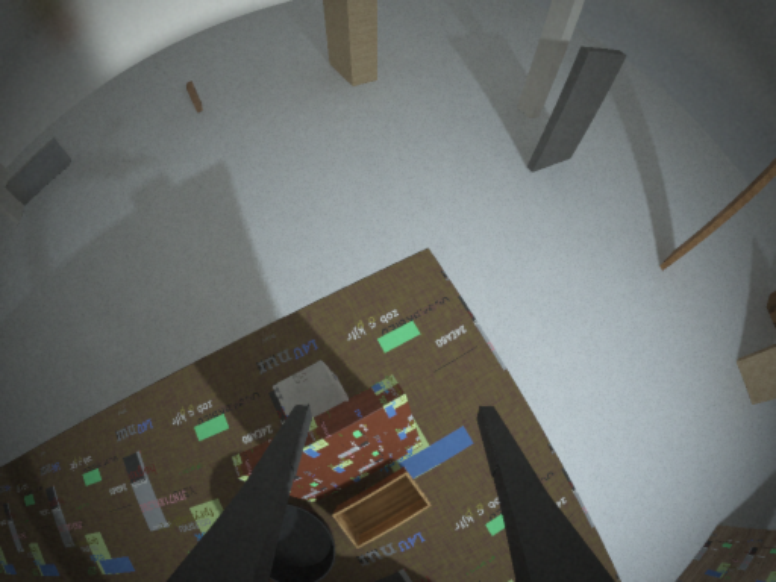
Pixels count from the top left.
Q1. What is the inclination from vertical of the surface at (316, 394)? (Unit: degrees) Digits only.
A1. 90

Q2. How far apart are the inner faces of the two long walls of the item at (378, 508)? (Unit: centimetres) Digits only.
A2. 3.3

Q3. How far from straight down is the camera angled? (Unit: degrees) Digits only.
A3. 23

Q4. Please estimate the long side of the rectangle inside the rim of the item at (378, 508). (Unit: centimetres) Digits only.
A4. 6.9

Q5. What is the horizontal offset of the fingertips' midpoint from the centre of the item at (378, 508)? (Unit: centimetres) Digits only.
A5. 8.1

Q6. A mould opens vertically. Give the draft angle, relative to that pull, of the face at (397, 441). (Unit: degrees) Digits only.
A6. 22

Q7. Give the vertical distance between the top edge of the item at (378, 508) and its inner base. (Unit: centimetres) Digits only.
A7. 3.1

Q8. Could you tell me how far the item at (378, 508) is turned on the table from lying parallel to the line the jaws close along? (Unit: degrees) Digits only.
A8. 34

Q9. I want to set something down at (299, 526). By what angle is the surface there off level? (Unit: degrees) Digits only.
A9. 0

